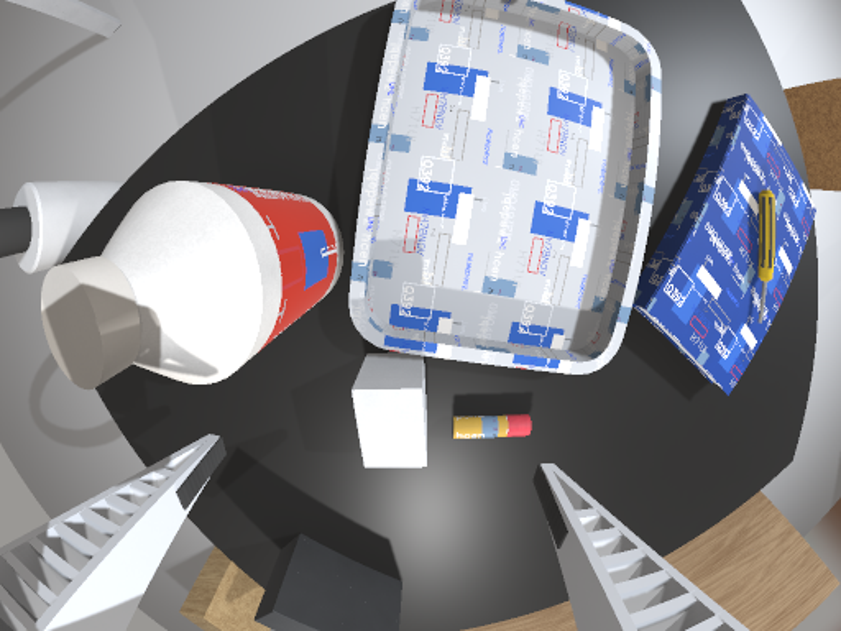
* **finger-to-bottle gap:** 7 cm
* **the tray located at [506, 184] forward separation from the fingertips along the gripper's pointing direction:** 11 cm
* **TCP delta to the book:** Right by 21 cm, up by 6 cm, forward by 9 cm
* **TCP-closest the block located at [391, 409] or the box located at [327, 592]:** The block
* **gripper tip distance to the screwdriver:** 27 cm
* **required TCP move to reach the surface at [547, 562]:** Right by 14 cm, down by 24 cm, forward by 12 cm
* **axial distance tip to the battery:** 10 cm
